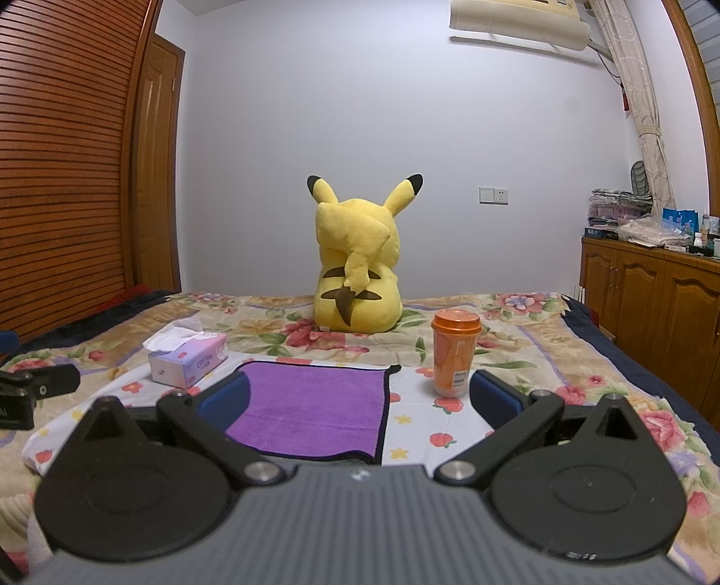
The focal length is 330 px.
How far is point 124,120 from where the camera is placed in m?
0.828

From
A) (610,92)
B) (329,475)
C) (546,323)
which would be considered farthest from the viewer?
(610,92)

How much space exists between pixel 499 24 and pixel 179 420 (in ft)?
7.319

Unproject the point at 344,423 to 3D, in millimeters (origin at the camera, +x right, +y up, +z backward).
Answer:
(-26, -184, -455)

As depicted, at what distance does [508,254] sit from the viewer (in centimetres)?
179.8

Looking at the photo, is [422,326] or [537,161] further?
[537,161]

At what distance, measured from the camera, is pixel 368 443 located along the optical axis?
1.343ft

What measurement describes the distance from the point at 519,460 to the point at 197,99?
2466mm

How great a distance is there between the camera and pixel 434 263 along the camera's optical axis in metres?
1.865

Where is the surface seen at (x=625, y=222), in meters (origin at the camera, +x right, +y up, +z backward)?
(1.364, 0.377, -1.297)

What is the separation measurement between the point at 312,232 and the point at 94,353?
143.7cm

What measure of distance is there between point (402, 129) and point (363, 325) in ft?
4.403

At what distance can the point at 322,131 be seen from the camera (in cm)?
175.7

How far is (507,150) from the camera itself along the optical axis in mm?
1662

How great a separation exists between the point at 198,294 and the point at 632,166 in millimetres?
2538

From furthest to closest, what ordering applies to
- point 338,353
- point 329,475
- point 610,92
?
1. point 610,92
2. point 338,353
3. point 329,475

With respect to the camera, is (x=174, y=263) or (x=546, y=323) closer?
(x=546, y=323)

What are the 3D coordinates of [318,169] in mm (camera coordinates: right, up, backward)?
(-250, 723, -1813)

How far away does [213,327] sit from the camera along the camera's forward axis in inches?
35.70

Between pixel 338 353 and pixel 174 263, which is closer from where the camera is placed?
pixel 338 353

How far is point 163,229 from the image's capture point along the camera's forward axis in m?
1.826

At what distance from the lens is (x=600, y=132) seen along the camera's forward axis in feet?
4.976

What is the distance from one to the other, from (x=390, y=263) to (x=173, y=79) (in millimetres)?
2055
